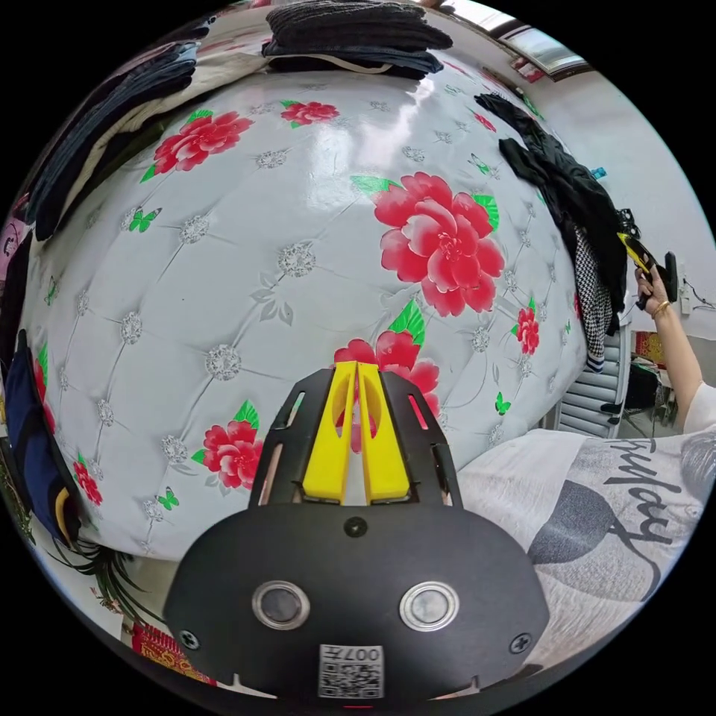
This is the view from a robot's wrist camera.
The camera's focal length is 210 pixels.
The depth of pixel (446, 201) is 9.8 inches.
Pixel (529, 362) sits 12.9 inches from the camera.
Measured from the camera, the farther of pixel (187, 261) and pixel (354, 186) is pixel (354, 186).
